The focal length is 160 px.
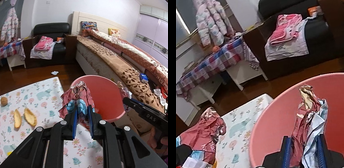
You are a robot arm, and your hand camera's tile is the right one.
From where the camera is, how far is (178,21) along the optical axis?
93.10 inches

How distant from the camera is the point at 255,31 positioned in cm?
138.3

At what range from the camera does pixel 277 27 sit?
4.886ft

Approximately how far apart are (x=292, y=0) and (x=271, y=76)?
0.852m

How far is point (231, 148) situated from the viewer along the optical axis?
1.098ft

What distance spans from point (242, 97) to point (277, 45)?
709mm

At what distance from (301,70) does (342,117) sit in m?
1.190

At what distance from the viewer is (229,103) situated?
184.4 cm

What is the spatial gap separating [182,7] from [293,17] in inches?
77.59

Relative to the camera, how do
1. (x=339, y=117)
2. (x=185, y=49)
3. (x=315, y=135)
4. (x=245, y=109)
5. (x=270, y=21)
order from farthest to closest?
1. (x=185, y=49)
2. (x=270, y=21)
3. (x=245, y=109)
4. (x=339, y=117)
5. (x=315, y=135)

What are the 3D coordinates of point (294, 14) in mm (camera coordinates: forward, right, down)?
(1547, 314, -728)

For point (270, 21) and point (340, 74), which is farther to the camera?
point (270, 21)

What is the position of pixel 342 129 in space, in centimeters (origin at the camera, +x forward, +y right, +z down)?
(30.8, 17.5, 9.9)

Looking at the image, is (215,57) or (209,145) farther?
(215,57)

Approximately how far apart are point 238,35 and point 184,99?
125.3 cm

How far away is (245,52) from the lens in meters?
1.515

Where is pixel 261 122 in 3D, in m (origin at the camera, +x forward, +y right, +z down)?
(0.282, 0.000, 0.067)

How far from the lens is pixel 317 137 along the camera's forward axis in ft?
0.343

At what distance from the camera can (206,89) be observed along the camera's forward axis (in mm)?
2099

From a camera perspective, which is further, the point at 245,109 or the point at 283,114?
the point at 245,109

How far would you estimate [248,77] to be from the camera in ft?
5.845

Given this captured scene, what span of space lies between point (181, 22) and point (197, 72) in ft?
4.032

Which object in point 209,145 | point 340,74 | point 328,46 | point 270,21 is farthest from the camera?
point 270,21
